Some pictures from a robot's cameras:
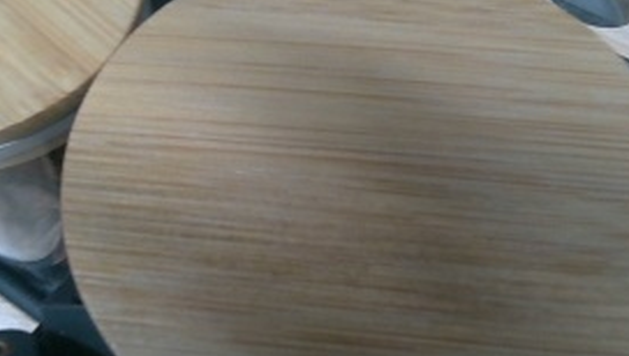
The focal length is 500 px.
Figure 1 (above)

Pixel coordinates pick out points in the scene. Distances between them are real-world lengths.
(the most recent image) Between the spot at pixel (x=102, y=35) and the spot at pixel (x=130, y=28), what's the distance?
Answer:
I'd say 0.2 inches.
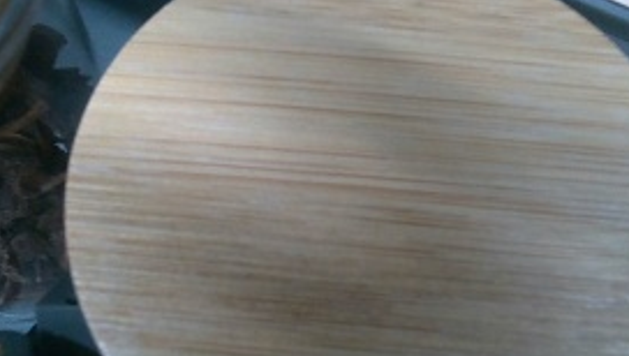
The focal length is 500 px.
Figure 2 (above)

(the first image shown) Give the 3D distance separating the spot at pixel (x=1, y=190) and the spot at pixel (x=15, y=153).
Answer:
They're about 1.5 inches apart.
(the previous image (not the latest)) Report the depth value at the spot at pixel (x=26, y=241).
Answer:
Its depth is about 5.0 inches.
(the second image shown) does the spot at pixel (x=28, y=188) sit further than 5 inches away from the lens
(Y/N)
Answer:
N.
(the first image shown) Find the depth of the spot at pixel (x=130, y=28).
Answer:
Depth: 3.5 inches.
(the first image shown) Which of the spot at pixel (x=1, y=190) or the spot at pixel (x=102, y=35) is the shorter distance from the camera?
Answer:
The spot at pixel (x=102, y=35) is closer.
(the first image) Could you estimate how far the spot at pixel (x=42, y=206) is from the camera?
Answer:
I'd estimate 4.8 inches.
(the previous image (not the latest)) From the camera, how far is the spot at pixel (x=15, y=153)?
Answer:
That's 3.2 inches.
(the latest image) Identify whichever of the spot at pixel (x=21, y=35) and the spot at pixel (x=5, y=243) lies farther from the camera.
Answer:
The spot at pixel (x=5, y=243) is deeper.
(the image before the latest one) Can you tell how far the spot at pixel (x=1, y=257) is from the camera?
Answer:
Looks like 5.3 inches.
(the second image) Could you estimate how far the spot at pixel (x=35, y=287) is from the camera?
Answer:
4.2 inches or so.
